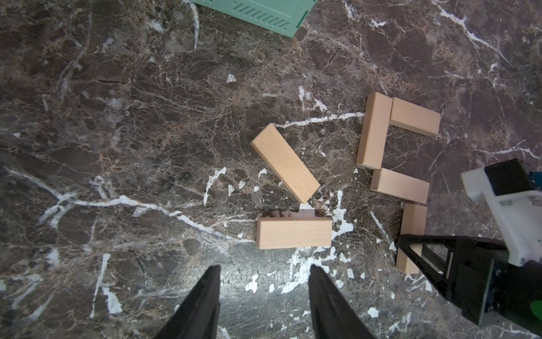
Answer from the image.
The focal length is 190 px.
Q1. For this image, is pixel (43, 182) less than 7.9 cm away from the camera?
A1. no

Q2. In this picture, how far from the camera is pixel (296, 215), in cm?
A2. 23.3 cm

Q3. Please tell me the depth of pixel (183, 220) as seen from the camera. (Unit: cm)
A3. 19.3 cm

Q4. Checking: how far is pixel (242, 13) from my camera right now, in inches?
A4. 7.8 in

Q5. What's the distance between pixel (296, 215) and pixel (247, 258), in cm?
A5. 7.3 cm

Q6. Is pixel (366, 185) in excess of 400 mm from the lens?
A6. no

